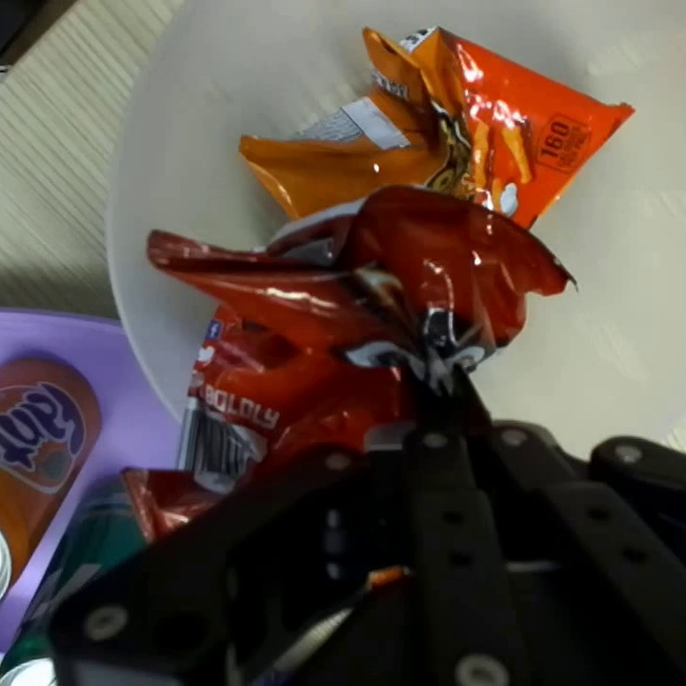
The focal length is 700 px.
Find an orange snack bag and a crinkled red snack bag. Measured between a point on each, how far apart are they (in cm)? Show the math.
Orange snack bag: at (503, 131), depth ≈ 21.5 cm
Crinkled red snack bag: at (380, 296), depth ≈ 14.4 cm
Difference across the image ≈ 7.2 cm
Depth difference = 21.5 − 14.4 = 7.1 cm
Total distance = √(difference across the image² + depth difference²) = √(7.2² + 7.1²) = 10.1 cm
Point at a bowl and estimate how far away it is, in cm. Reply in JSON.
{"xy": [659, 230], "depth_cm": 25.0}
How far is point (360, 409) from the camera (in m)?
0.149
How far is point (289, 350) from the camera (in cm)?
15.5
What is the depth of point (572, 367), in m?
0.270
